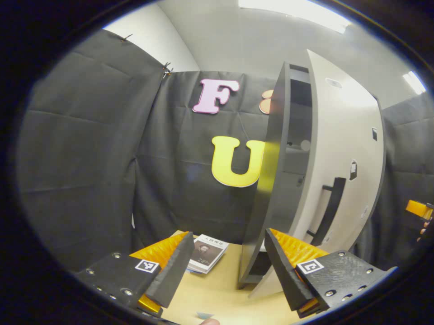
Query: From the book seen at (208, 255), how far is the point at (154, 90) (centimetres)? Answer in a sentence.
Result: The point at (154, 90) lies at a distance from the book seen at (208, 255) of about 126.4 cm.
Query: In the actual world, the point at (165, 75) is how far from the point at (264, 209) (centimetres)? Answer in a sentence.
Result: As the crow flies, the point at (165, 75) to the point at (264, 209) is 127.8 cm.
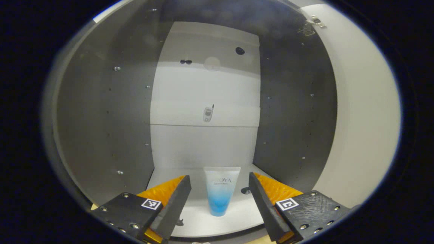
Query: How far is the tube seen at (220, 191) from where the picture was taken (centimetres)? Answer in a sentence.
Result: Along the camera's viewing axis, the tube seen at (220, 191) is 15.6 cm out.
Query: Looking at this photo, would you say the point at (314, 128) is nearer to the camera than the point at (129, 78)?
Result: no
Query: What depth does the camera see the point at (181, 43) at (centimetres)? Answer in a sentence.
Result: The point at (181, 43) appears at a camera distance of 32.9 cm.
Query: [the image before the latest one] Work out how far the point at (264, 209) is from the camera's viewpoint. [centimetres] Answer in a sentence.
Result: The point at (264, 209) sits 37.7 cm from the camera.
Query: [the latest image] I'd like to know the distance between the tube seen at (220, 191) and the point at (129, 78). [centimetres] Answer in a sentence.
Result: In the real scene, the tube seen at (220, 191) and the point at (129, 78) are separated by 26.2 cm, point to point.
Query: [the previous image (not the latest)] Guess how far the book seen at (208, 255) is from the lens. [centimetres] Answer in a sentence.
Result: From where the picture was taken, the book seen at (208, 255) is about 53.8 cm away.
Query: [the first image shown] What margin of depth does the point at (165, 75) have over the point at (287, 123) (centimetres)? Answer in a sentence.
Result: The depth of the point at (165, 75) exceeds that of the point at (287, 123) by 63.9 cm.
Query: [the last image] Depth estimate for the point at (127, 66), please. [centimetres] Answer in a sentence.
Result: Relative to the camera, the point at (127, 66) sits at a depth of 14.0 cm.
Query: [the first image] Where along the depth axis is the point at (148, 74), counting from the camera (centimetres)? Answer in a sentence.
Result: The camera sees the point at (148, 74) at a depth of 82.8 cm.
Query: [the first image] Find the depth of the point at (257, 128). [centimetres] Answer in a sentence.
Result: The distance from the camera to the point at (257, 128) is 86.5 cm.
